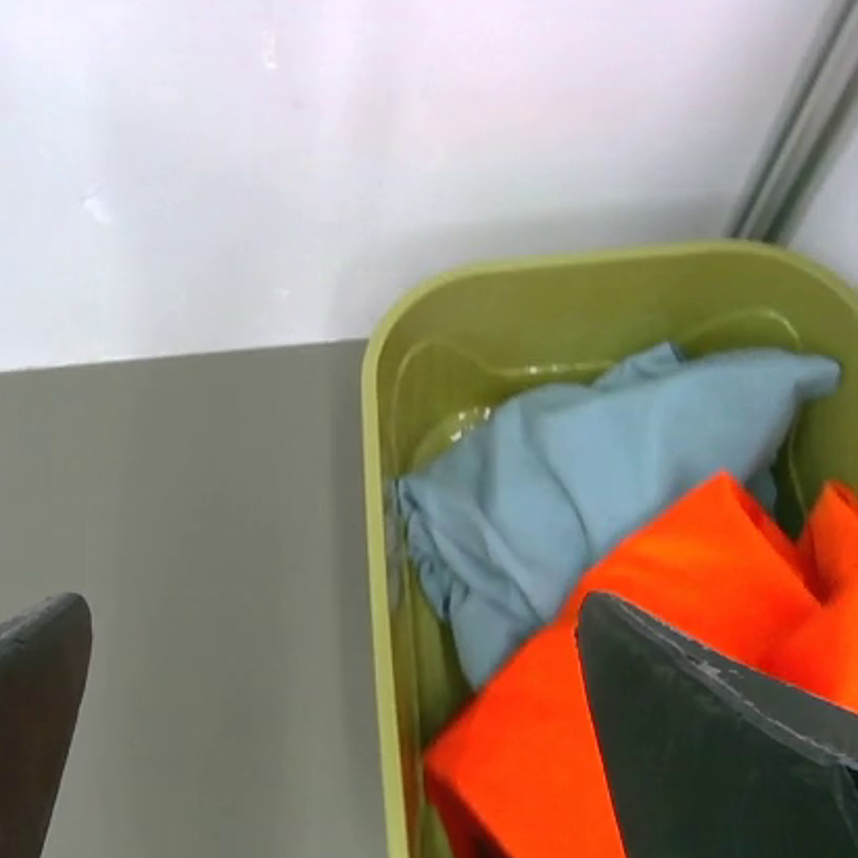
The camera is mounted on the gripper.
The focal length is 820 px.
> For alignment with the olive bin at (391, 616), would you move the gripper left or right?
right
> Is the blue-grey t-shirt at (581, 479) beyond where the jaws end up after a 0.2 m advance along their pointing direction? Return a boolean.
true
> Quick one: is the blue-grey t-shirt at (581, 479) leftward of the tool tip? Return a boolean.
false
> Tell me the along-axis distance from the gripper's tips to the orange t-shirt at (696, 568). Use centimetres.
16.6
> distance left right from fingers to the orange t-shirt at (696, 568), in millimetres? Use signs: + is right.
+185
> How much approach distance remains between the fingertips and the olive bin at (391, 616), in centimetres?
12.9
